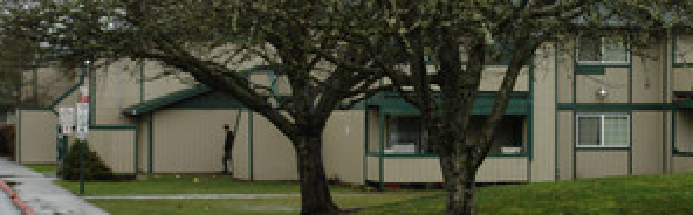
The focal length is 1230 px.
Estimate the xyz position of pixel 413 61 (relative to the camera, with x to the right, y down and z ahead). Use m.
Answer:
(0.78, -0.53, 14.42)

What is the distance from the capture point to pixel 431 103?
1493 centimetres

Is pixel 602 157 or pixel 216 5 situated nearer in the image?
pixel 216 5

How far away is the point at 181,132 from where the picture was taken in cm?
4376

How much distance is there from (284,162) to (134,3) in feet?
74.7

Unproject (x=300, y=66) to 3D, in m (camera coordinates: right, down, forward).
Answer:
(-0.56, -0.51, 15.55)

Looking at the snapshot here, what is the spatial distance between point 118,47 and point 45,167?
31.7 metres

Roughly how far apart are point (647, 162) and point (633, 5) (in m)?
26.6

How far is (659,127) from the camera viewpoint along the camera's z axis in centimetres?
3800

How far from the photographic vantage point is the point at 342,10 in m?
12.8

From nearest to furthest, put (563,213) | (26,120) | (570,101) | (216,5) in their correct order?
(216,5) → (563,213) → (570,101) → (26,120)

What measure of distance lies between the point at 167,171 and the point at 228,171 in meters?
2.16

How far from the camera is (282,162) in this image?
4037cm

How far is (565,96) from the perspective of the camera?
37.8 meters

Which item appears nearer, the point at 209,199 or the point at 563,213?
the point at 563,213

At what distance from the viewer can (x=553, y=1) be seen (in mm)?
14125

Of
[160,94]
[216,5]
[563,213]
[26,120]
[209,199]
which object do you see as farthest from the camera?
[26,120]

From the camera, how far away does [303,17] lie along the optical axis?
13.0 m

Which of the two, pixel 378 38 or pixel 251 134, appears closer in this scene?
pixel 378 38

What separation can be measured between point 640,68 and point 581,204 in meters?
18.9

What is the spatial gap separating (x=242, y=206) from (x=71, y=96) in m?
22.7

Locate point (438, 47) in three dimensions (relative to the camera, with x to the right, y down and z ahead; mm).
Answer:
(1055, -681, 14097)

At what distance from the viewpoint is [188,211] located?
1030 inches
